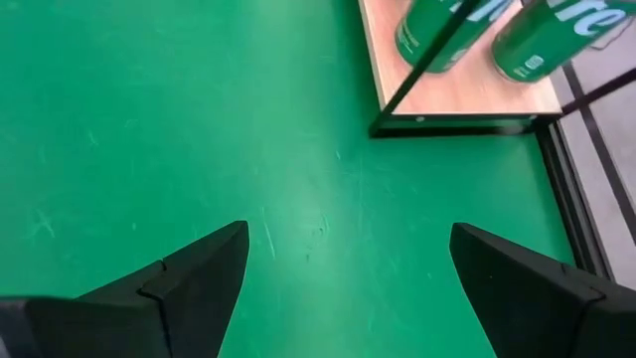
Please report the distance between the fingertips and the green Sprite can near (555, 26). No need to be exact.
29 centimeters.
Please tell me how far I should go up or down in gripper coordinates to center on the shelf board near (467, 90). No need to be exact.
Up 3 centimeters.
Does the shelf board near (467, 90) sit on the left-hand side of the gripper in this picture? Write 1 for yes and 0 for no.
0
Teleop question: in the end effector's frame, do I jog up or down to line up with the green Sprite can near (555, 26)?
Up.
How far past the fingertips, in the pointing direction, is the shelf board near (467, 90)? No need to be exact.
23 centimeters.
